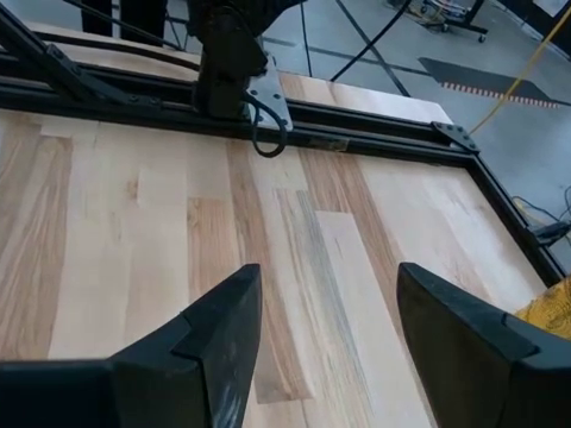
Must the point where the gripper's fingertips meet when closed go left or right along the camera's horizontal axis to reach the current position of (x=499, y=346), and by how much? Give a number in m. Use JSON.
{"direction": "right", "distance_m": 0.021}

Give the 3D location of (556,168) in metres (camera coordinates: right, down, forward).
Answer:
(1.925, -0.326, 2.650)

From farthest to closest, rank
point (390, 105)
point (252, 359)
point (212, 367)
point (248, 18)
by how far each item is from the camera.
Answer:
point (390, 105), point (248, 18), point (252, 359), point (212, 367)

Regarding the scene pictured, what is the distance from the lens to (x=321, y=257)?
1.195 ft

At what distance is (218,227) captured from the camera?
1.154 ft

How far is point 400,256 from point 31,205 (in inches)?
13.40

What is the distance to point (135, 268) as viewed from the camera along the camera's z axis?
30.1 centimetres

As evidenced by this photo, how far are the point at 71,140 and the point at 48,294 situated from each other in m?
0.17

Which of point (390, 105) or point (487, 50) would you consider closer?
point (390, 105)

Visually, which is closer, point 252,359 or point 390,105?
point 252,359

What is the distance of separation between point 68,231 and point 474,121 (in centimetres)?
297.4

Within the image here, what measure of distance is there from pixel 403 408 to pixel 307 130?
1.040ft

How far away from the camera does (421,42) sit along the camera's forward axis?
3.60m

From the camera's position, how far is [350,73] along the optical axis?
2693 mm

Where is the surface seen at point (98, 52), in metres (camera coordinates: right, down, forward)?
(-0.229, -0.197, 0.469)

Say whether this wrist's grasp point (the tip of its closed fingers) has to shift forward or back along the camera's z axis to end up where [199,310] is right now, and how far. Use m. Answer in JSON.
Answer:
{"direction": "back", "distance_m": 0.034}

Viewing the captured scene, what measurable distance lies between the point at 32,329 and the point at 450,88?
3.35m

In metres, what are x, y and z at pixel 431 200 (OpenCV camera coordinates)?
(0.185, -0.017, 0.480)

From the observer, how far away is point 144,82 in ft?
1.41

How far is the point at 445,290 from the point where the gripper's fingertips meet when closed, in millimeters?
34

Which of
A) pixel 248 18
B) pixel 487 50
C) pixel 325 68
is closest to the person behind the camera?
pixel 248 18

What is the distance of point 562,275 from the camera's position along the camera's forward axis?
43.1 cm

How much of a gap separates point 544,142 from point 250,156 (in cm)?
325.2

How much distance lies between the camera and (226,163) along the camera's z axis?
41.3cm

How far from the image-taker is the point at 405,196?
469mm

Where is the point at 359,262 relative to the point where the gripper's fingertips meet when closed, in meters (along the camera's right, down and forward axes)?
(0.060, 0.028, 0.267)
